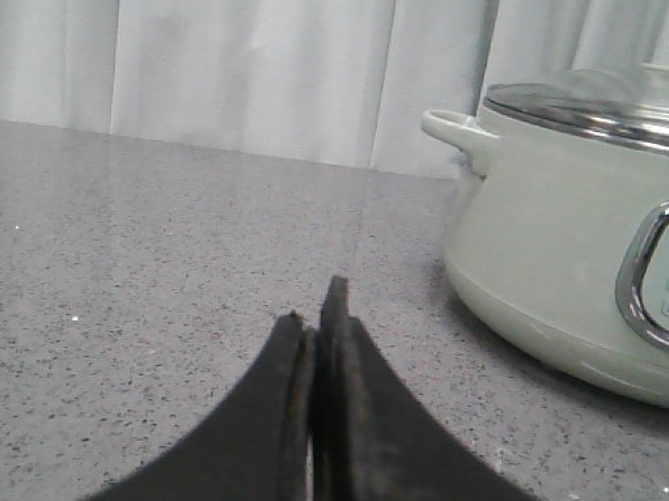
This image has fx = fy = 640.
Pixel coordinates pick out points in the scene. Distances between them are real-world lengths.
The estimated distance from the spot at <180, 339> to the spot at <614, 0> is 63.9 cm.
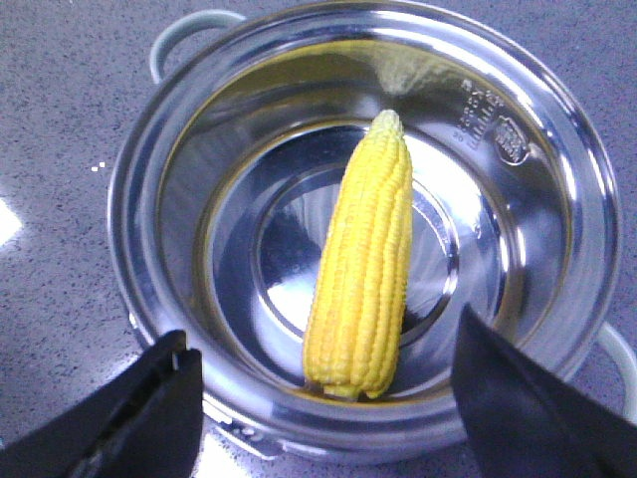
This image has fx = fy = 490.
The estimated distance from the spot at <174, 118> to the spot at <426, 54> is 14.6 cm.
